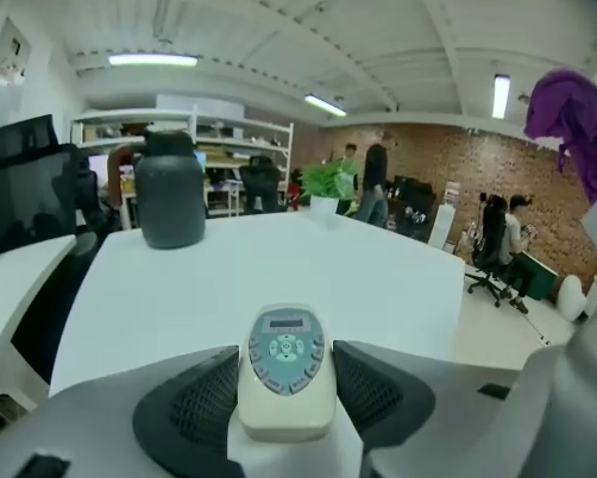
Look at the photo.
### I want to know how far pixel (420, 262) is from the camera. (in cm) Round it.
39 cm

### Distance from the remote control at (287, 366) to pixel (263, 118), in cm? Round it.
531 cm

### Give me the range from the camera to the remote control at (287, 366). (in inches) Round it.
3 in

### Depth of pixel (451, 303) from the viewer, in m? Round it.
0.24 m

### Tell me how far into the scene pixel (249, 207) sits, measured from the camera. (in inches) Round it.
87 in

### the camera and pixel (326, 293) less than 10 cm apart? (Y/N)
N

